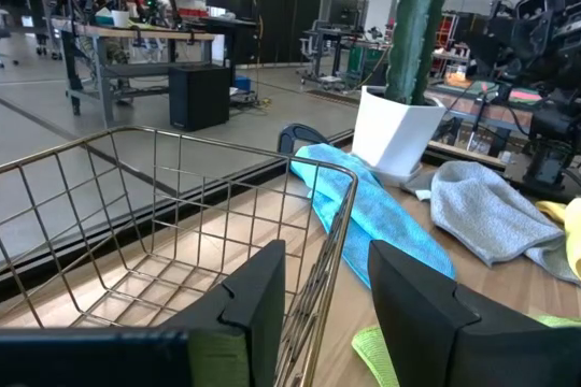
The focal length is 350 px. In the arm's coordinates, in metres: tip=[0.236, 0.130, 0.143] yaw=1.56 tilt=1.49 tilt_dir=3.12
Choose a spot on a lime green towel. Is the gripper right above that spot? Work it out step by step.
Lime green towel: at (368, 343)
Spot straight below the gripper: below the image
Gap right in the image ≈ 0.062 m
Gap up in the image ≈ 0.106 m
Image right, in the arm's axes = (cos(yaw), sin(yaw)) = (cos(1.56), sin(1.56)) = (0.011, 1.000)
Image up, in the arm's axes = (-sin(yaw), cos(yaw)) = (-1.000, 0.011)
Move = gap right × image right + gap up × image up = 0.062 × (0.011, 1.000) + 0.106 × (-1.000, 0.011) = (-0.105, 0.063) m
Goal = tip + move = (0.236, 0.130) + (-0.105, 0.063) = (0.131, 0.193) m
Length of the move = √((-0.105)² + 0.063²) = 0.122 m
Lined up (within 0.02 m)? 0.122 ≥ 0.02, so no
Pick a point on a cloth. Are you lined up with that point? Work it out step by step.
Cloth: at (483, 211)
Spot straight below the gripper: below the image
Gap right in the image ≈ 0.253 m
Gap up in the image ≈ 0.326 m
Image right, in the arm's axes = (cos(yaw), sin(yaw)) = (cos(1.56), sin(1.56)) = (0.011, 1.000)
Image up, in the arm's axes = (-sin(yaw), cos(yaw)) = (-1.000, 0.011)
Move = gap right × image right + gap up × image up = 0.253 × (0.011, 1.000) + 0.326 × (-1.000, 0.011) = (-0.323, 0.257) m
Goal = tip + move = (0.236, 0.130) + (-0.323, 0.257) = (-0.087, 0.387) m
Length of the move = √((-0.323)² + 0.257²) = 0.413 m
Lined up (within 0.02 m)? 0.413 ≥ 0.02, so no
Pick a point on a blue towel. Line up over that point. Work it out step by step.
Blue towel: at (382, 221)
Spot straight below the gripper: below the image
Gap right in the image ≈ 0.107 m
Gap up in the image ≈ 0.286 m
Image right, in the arm's axes = (cos(yaw), sin(yaw)) = (cos(1.56), sin(1.56)) = (0.011, 1.000)
Image up, in the arm's axes = (-sin(yaw), cos(yaw)) = (-1.000, 0.011)
Move = gap right × image right + gap up × image up = 0.107 × (0.011, 1.000) + 0.286 × (-1.000, 0.011) = (-0.285, 0.110) m
Goal = tip + move = (0.236, 0.130) + (-0.285, 0.110) = (-0.049, 0.240) m
Length of the move = √((-0.285)² + 0.110²) = 0.305 m
Lined up to begin with (within 0.02 m)? 0.305 ≥ 0.02, so no
